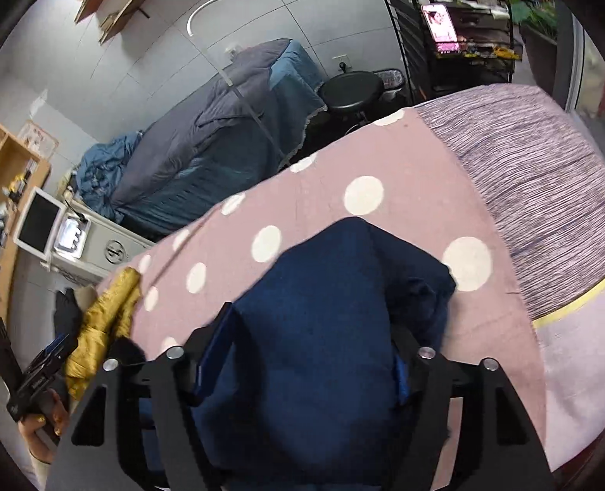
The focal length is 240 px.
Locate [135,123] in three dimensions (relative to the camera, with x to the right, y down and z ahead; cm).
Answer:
(-142.9, -104.4, 145.6)

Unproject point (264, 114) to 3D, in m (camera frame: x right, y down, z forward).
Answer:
(-0.131, -0.454, 0.729)

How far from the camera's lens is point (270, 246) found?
0.43 meters

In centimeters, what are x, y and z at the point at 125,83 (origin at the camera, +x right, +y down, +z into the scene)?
(-131.2, -120.6, 107.4)

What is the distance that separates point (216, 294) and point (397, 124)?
48.5 centimetres

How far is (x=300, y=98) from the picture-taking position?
78.2 cm

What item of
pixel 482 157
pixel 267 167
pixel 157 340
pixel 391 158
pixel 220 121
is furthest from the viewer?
pixel 267 167

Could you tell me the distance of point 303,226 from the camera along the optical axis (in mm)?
414

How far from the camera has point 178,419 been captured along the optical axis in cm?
4.4

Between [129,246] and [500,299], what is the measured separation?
1593mm

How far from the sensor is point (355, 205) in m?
0.38

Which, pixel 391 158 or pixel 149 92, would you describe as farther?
pixel 149 92

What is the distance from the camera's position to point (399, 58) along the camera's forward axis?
93.1cm

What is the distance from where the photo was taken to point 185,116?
3.202 ft

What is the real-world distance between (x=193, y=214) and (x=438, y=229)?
1.44 metres

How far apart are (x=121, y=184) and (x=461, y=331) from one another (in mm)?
1830

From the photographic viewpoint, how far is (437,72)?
1.703 feet

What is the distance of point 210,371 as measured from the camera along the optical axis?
0.07 meters

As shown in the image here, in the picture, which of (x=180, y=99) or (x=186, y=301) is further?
(x=180, y=99)

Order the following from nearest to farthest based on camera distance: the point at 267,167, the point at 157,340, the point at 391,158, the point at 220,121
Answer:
the point at 391,158 → the point at 157,340 → the point at 220,121 → the point at 267,167

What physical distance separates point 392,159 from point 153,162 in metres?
1.19

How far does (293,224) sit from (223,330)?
339 millimetres

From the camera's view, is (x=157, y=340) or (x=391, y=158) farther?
(x=157, y=340)
